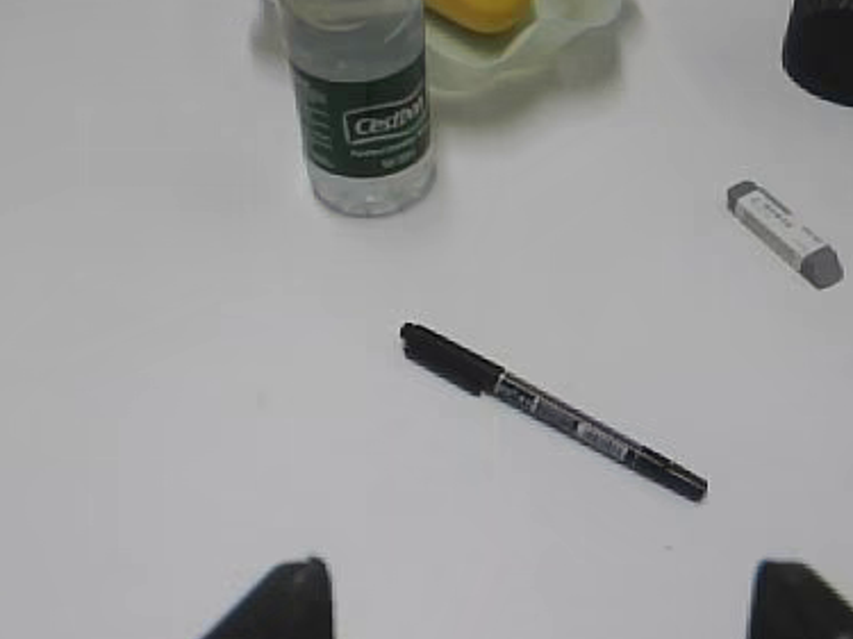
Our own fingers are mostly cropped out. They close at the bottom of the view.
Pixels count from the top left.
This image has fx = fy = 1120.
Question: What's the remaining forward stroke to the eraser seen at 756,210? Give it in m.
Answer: 0.399

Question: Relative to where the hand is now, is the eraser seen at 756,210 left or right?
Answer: right

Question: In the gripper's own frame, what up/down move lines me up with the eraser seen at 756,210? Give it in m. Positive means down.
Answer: 0.055

